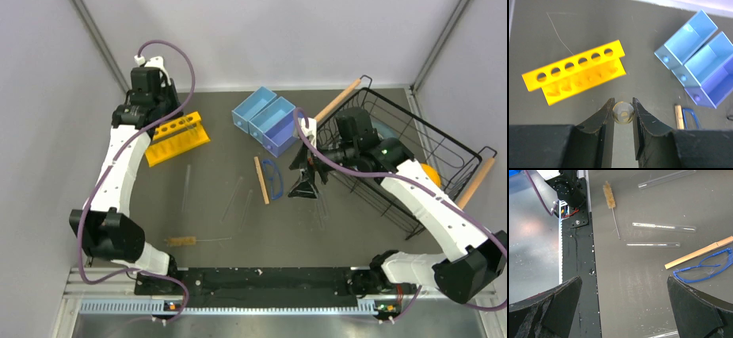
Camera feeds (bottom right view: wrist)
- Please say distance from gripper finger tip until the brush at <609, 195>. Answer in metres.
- 0.406m
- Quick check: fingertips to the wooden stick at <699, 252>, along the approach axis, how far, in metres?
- 0.170m
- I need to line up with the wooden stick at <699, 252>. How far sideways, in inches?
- right 7.3in
